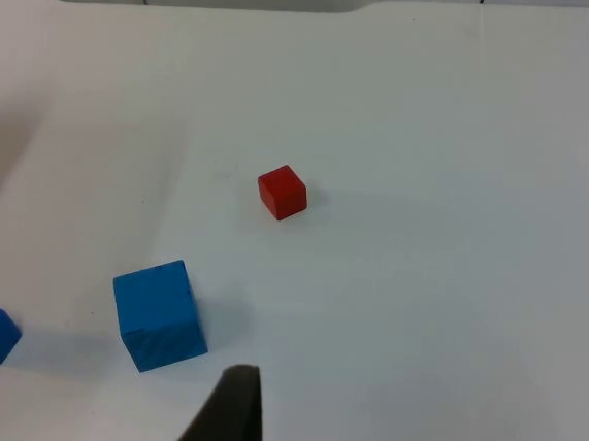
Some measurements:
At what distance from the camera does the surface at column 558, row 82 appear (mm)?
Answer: 619 millimetres
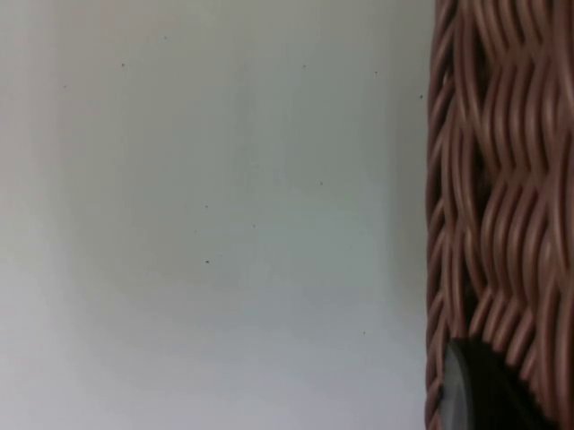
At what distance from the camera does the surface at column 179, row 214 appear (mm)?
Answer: 248 millimetres
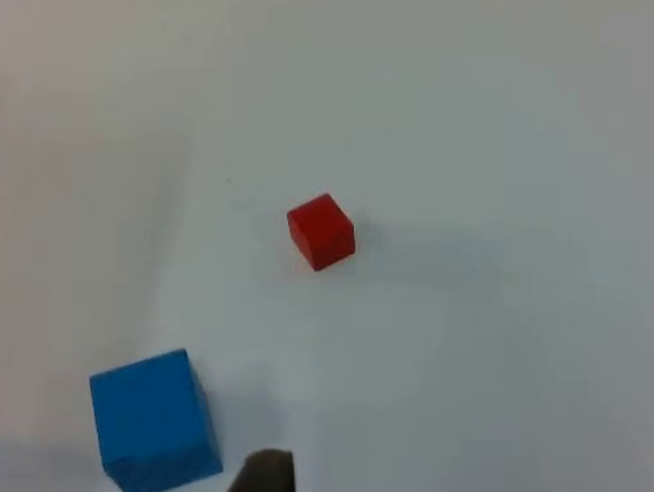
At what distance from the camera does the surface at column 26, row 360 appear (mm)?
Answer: 464 millimetres
